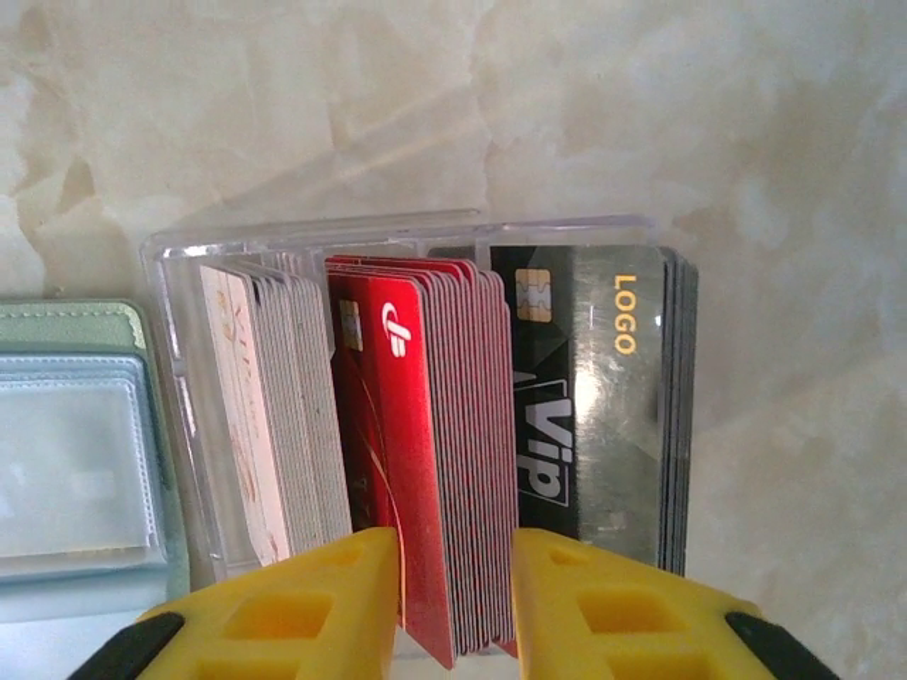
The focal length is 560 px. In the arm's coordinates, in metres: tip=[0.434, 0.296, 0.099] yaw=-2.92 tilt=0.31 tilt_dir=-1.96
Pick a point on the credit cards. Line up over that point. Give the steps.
Credit cards: pixel (425, 425)
Where the gripper would land: (439, 503)
Offset right in the picture ≈ -0.002 m
Offset up in the picture ≈ 0.017 m
Picture right, in the arm's axes = (cos(yaw), sin(yaw)) = (cos(-2.92), sin(-2.92)) = (-0.976, -0.220)
Picture up, in the arm's axes = (-sin(yaw), cos(yaw)) = (0.220, -0.976)
Move = offset right × picture right + offset up × picture up = -0.002 × (-0.976, -0.220) + 0.017 × (0.220, -0.976) = (0.006, -0.016) m
Target = tip + move = (0.434, 0.296) + (0.006, -0.016) = (0.440, 0.280) m
Length of the move = √(0.006² + (-0.016)²) = 0.017 m
Lined up before the move (within 0.02 m)? 0.017 < 0.02, so yes
